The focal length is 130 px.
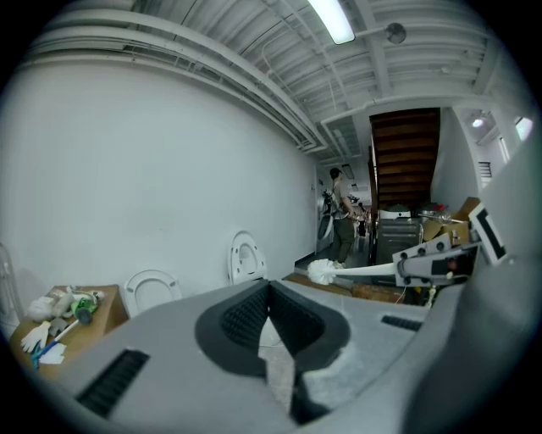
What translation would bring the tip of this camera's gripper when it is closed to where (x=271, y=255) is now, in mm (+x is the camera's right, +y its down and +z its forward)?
(9, 472, 1580)

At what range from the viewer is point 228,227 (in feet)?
4.012

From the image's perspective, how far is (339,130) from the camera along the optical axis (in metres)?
1.805

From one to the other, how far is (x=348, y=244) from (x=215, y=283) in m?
1.956

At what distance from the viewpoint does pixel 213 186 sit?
111.5 centimetres

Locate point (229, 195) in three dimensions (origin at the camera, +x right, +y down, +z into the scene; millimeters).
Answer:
(-411, -216, 1238)

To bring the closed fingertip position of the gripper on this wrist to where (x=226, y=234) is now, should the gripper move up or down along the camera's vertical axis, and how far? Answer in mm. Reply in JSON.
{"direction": "down", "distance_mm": 118}

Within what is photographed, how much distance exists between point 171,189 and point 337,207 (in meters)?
2.160

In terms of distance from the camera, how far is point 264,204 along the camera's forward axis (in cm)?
160.7

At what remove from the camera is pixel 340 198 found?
192.6 cm

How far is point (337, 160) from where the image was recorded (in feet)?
9.795

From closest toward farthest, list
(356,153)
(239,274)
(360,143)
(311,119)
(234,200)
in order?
(239,274) → (234,200) → (311,119) → (360,143) → (356,153)

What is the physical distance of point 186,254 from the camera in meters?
0.921

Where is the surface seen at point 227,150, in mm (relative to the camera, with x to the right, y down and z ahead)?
(-446, -694, 1212)

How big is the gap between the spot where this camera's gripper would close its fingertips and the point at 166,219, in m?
1.063

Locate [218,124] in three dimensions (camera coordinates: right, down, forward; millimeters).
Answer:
(-537, -975, 1120)

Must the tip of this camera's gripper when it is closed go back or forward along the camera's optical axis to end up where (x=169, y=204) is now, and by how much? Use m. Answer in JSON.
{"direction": "forward", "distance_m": 0.727}

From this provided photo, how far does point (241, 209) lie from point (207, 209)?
38.2 centimetres

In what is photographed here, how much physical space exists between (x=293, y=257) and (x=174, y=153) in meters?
2.111

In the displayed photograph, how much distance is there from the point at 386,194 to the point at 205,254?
376.0 cm

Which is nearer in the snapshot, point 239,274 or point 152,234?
point 152,234

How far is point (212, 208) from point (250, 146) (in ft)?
2.944

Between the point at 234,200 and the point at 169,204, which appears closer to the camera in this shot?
the point at 169,204

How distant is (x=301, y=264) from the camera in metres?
2.256

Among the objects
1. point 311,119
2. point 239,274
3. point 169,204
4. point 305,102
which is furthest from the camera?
point 311,119

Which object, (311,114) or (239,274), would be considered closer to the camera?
(239,274)

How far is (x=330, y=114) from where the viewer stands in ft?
5.120
